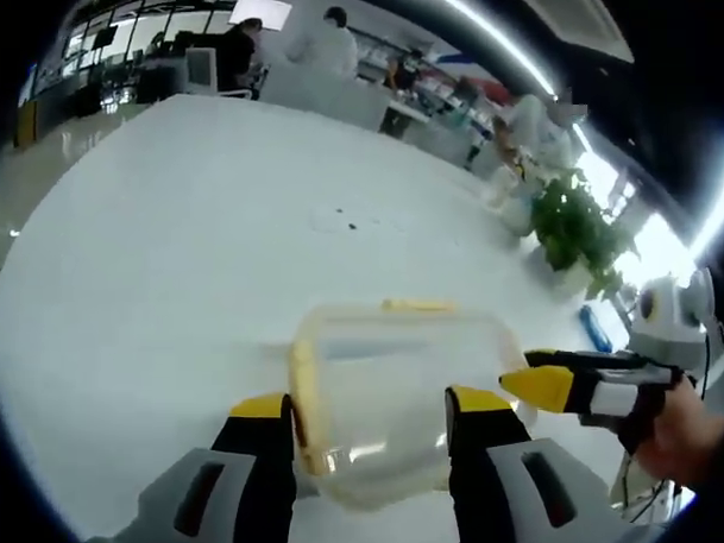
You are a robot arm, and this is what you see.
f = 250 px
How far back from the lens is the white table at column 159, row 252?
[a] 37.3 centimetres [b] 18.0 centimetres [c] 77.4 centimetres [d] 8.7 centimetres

b

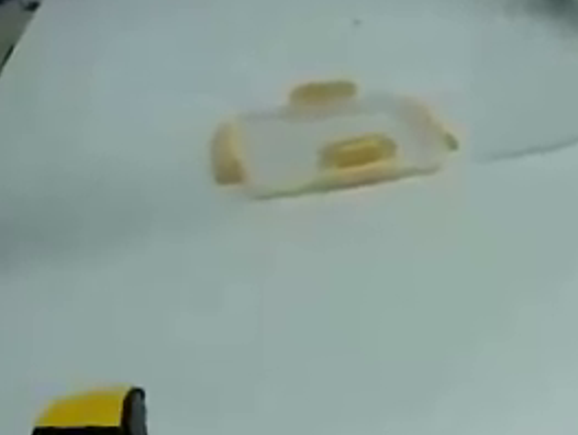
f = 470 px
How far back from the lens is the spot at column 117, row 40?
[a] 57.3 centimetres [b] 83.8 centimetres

a

